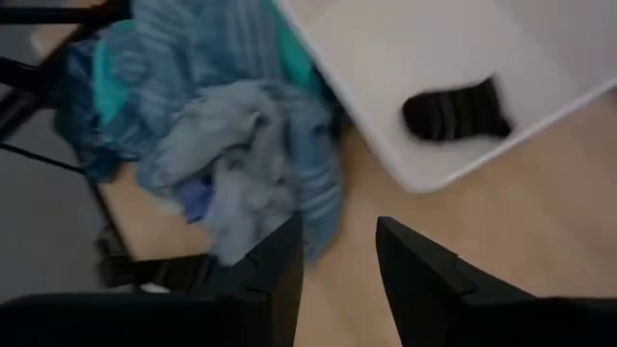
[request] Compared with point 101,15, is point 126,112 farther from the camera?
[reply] Nope.
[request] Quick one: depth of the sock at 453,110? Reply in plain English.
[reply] Approximately 16.0 in.
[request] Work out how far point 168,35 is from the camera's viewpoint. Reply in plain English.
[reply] Roughly 15.6 in.
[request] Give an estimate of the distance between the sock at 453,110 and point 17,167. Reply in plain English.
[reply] Roughly 82.8 in.
